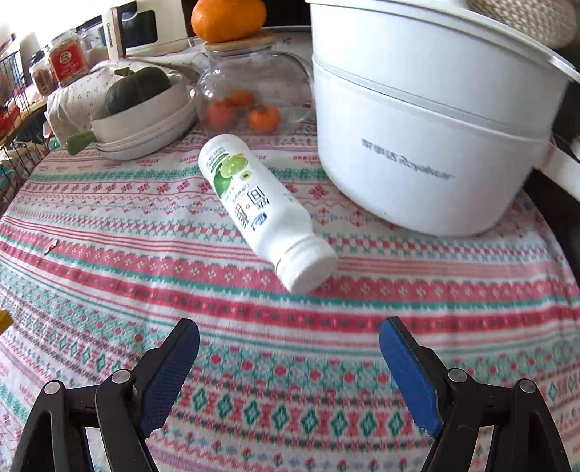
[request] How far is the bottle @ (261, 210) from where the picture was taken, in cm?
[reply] 17.3
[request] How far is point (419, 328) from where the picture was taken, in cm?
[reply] 15.4
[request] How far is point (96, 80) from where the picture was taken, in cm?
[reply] 39.4
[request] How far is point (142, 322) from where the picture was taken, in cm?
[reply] 16.8
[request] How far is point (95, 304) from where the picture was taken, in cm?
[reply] 17.7
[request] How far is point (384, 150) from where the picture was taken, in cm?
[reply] 16.5
